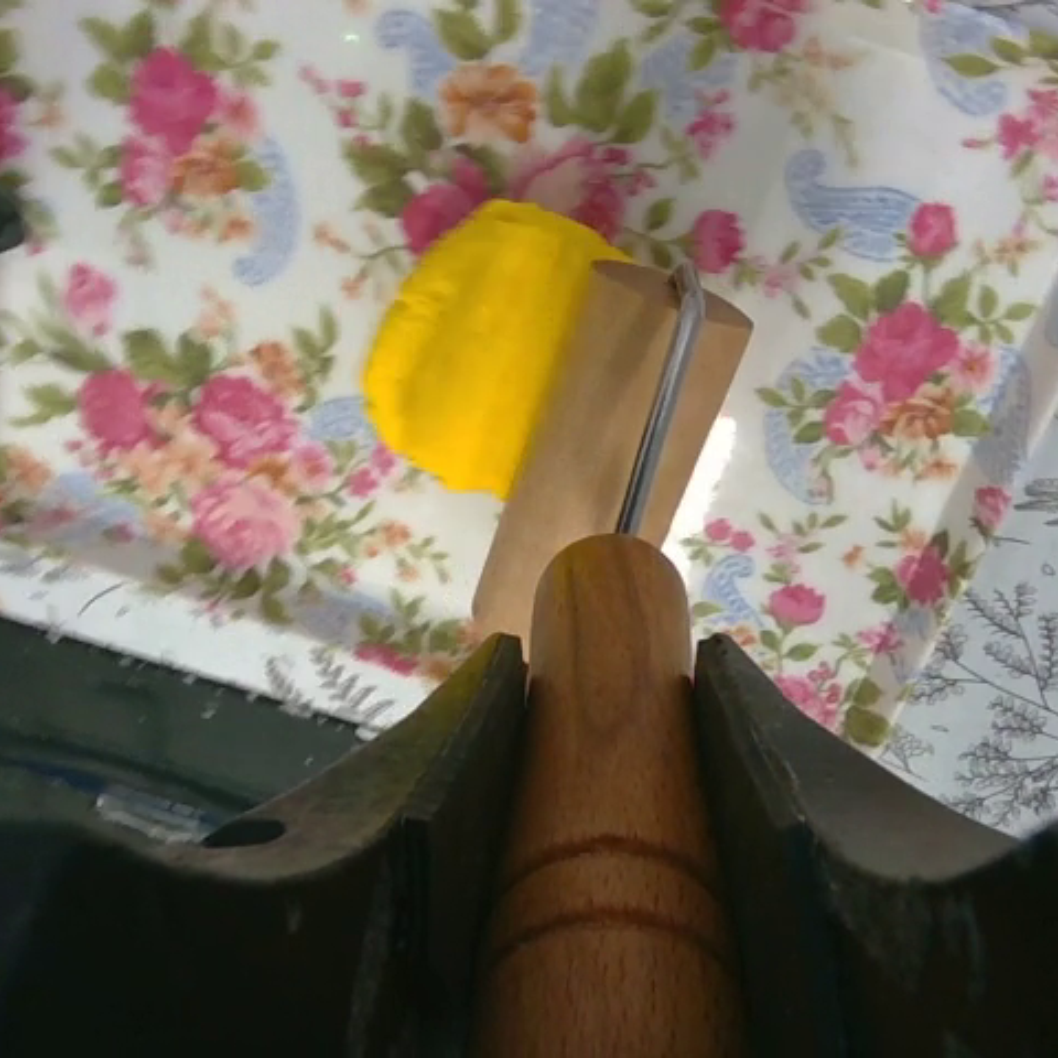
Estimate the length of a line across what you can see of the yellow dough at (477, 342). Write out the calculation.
True size: about 7.2 cm
Edge pixels: (416, 463), (544, 212)
Apparent size = sqrt((544 - 416)^2 + (463 - 212)^2) = 282 px
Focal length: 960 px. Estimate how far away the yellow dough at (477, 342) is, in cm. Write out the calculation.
Distance = focal length * true size / apparent size = 960 * 7.2 / 282 = 24.5 cm
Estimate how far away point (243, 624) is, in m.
0.32
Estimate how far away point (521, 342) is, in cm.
23.6
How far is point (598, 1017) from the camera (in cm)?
8.4
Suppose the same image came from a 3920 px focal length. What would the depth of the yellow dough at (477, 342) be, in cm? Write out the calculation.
Distance = focal length * true size / apparent size = 3920 * 7.2 / 282 = 100.1 cm
